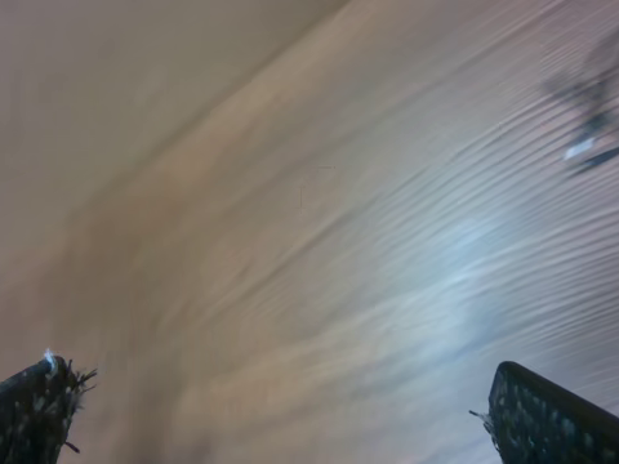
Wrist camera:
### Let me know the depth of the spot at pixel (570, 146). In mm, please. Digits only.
434

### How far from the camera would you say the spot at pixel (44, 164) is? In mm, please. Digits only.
595

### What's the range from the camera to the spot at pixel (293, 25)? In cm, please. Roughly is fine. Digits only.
56

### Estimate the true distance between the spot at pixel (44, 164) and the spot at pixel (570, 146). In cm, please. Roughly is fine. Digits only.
68

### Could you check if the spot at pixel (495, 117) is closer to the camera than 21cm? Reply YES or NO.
NO.

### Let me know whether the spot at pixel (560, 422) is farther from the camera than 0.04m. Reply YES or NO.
YES.

